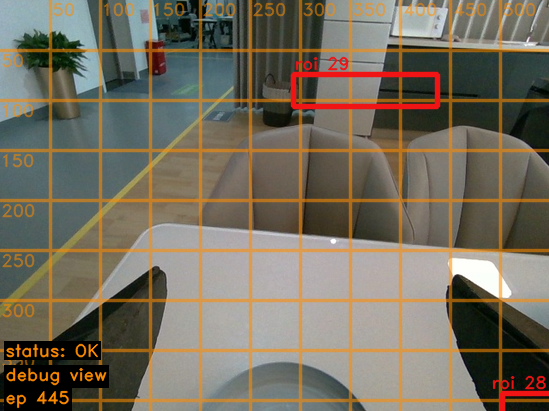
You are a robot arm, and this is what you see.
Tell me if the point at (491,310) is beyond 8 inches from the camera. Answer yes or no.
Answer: No.
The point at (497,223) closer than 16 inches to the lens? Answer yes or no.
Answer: No.
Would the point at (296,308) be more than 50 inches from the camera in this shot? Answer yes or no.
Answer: No.
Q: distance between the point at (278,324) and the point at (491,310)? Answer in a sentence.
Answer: The direct distance between the point at (278,324) and the point at (491,310) works out to 18.5 inches.
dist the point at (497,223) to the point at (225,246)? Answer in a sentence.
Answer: Measured point to point, the point at (497,223) and the point at (225,246) are 27.9 inches apart.
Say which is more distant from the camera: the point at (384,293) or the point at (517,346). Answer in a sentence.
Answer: Of the pair the point at (384,293) and the point at (517,346), the one farther out is the point at (384,293).
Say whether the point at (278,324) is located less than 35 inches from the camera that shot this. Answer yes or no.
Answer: Yes.
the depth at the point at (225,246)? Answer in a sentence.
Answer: From the viewpoint of this photo, the point at (225,246) is 27.9 inches away.
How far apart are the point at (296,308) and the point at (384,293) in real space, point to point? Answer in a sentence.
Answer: The vector from the point at (296,308) to the point at (384,293) has a length of 6.4 inches.
